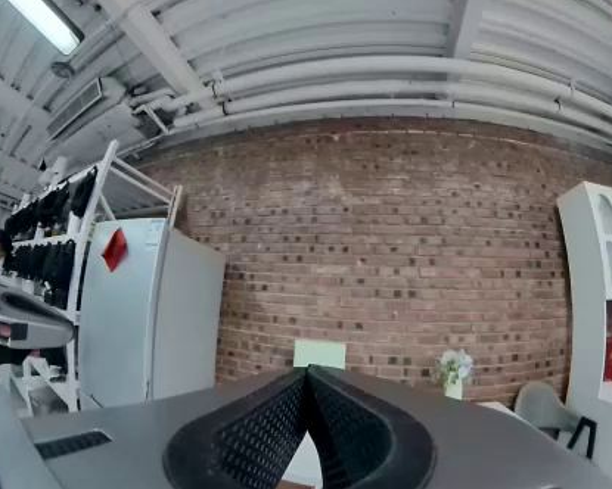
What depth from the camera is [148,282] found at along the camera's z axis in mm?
742

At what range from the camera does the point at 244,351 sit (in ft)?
3.913

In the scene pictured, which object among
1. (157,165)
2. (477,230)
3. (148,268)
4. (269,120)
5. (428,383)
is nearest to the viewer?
(148,268)

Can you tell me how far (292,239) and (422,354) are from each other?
93.8 centimetres

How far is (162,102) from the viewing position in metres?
1.333

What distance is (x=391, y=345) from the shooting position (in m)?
1.019

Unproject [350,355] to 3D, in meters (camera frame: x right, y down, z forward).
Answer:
(0.224, 0.574, 1.056)

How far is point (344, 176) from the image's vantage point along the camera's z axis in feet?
4.267

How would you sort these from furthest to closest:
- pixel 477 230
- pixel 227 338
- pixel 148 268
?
pixel 227 338 → pixel 477 230 → pixel 148 268

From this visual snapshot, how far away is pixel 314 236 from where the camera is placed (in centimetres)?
125.4

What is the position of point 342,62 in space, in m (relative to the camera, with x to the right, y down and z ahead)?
(0.189, -1.000, 1.021)

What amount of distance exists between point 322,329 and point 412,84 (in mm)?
1472

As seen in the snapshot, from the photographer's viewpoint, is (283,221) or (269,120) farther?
(269,120)

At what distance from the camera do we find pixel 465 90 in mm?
975

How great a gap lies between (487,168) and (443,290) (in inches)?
32.44

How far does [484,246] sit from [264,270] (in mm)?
1248

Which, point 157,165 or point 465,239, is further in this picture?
point 157,165

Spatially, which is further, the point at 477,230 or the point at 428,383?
the point at 477,230

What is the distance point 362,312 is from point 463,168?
105.4 cm

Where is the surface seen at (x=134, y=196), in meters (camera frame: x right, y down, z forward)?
(-1.153, -0.328, 1.296)

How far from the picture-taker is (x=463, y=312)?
37.91 inches

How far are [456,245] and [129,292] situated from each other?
154.6 cm

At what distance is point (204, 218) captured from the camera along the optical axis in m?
1.480
